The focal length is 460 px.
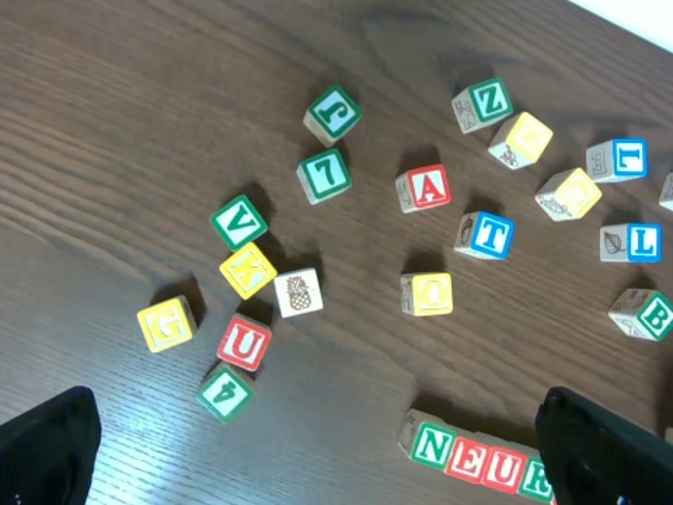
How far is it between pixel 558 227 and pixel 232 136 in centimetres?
28.1

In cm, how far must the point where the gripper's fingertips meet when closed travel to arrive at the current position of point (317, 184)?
24.8

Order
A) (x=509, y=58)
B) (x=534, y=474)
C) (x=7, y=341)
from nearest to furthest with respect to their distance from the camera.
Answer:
(x=7, y=341) < (x=534, y=474) < (x=509, y=58)

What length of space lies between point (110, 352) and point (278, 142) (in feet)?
0.665

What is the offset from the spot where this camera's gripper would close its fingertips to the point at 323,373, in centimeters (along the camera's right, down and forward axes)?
(-0.5, 6.1, 26.1)

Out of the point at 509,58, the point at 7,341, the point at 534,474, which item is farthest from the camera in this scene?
the point at 509,58

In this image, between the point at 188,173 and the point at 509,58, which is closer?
the point at 188,173

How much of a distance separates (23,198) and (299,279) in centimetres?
21.1

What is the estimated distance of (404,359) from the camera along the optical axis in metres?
0.368

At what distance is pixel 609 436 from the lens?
0.076 meters

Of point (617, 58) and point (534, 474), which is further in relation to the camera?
point (617, 58)

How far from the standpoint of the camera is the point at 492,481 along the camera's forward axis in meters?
0.346

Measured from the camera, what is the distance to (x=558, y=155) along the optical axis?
396 mm

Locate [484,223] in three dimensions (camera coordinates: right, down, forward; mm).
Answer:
(111, -22, 349)

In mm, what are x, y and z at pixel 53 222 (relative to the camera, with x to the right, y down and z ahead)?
(-207, -22, 323)

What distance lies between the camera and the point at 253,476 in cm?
34.4

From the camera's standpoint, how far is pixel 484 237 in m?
0.349

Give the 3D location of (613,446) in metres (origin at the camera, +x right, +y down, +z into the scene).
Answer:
(0.044, 0.031, 0.075)

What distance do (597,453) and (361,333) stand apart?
0.286 meters

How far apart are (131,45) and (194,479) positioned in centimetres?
33.1

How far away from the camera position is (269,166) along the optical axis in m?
0.353

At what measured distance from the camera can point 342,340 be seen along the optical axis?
359 millimetres

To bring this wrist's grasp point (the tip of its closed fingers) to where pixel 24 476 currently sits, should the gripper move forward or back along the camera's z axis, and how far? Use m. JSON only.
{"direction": "back", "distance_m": 0.025}

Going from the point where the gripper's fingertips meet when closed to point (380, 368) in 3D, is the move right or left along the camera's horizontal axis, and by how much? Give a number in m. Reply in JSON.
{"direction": "right", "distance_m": 0.040}

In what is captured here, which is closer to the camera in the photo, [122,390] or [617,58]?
[122,390]

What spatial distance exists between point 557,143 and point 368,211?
0.177 meters

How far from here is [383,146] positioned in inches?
14.53
